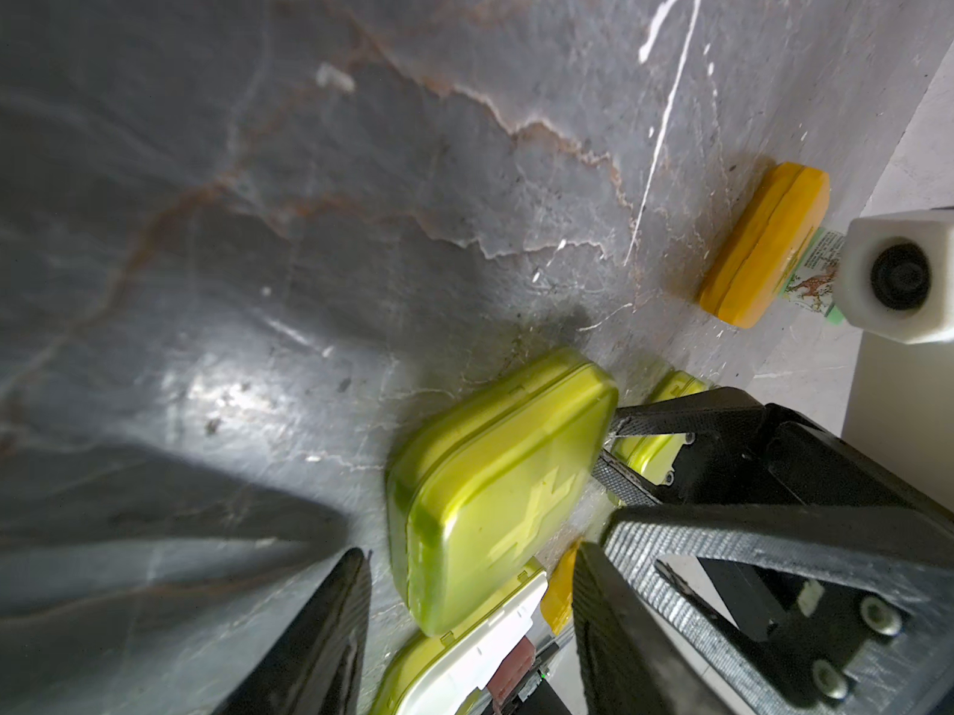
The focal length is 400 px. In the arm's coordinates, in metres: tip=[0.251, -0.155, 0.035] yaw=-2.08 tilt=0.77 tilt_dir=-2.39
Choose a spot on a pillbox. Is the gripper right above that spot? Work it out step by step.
Pillbox: pixel (495, 494)
Where the gripper would land: (465, 565)
Gap right in the picture ≈ 0.009 m
Gap up in the picture ≈ 0.018 m
Picture right, in the arm's axes = (cos(yaw), sin(yaw)) = (cos(-2.08), sin(-2.08)) = (-0.487, -0.873)
Picture up, in the arm's axes = (-sin(yaw), cos(yaw)) = (0.873, -0.487)
Move = gap right × picture right + gap up × picture up = 0.009 × (-0.487, -0.873) + 0.018 × (0.873, -0.487) = (0.011, -0.017) m
Target = tip + move = (0.251, -0.155) + (0.011, -0.017) = (0.262, -0.172) m
Length of the move = √(0.011² + (-0.017)²) = 0.02025 m
Lined up (within 0.02 m)? 0.02025 ≥ 0.02, so no
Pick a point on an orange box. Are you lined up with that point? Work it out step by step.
Orange box: pixel (764, 243)
Where the gripper would land: (465, 565)
Gap right in the picture ≈ 0.177 m
Gap up in the picture ≈ 0.020 m
Picture right, in the arm's axes = (cos(yaw), sin(yaw)) = (cos(-2.08), sin(-2.08)) = (-0.487, -0.873)
Picture up, in the arm's axes = (-sin(yaw), cos(yaw)) = (0.873, -0.487)
Move = gap right × picture right + gap up × picture up = 0.177 × (-0.487, -0.873) + 0.020 × (0.873, -0.487) = (-0.069, -0.164) m
Target = tip + move = (0.251, -0.155) + (-0.069, -0.164) = (0.182, -0.319) m
Length of the move = √((-0.069)² + (-0.164)²) = 0.178 m
Lined up (within 0.02 m)? 0.178 ≥ 0.02, so no
